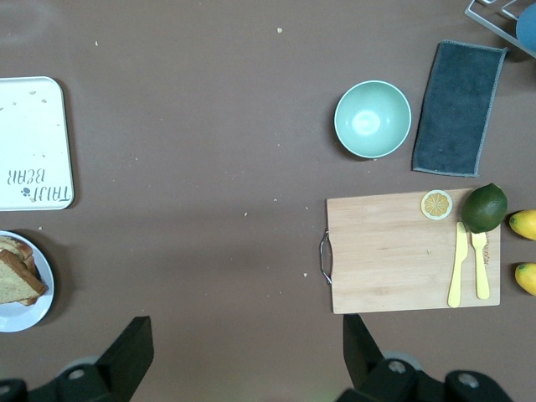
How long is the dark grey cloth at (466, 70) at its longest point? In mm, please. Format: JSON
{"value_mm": 241}
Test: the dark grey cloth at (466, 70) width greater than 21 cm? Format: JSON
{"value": false}
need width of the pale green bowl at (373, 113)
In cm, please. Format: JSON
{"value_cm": 13.4}
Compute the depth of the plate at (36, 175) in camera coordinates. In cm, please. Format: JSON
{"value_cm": 67.0}
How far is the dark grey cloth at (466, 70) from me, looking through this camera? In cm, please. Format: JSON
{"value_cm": 59.4}
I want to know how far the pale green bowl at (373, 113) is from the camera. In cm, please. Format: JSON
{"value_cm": 60.7}
